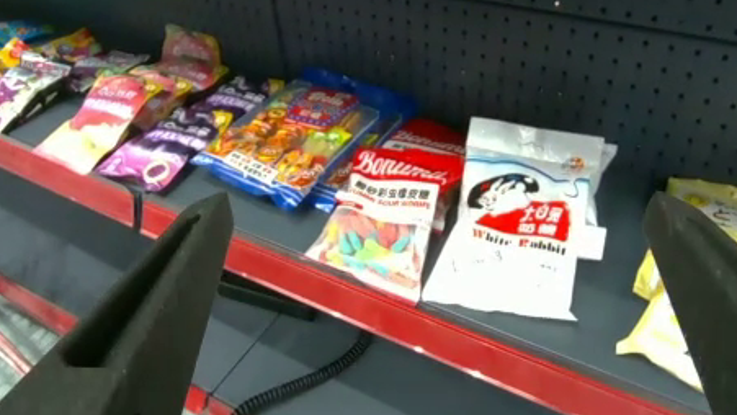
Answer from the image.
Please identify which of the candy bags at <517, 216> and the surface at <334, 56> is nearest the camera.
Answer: candy bags at <517, 216>
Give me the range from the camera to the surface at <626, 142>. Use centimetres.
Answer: 62.2
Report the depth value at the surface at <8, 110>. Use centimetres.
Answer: 79.5
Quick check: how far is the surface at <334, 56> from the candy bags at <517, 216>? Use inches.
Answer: 15.1
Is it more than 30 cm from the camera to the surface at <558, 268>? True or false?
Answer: True.
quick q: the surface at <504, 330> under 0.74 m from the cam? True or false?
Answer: True.
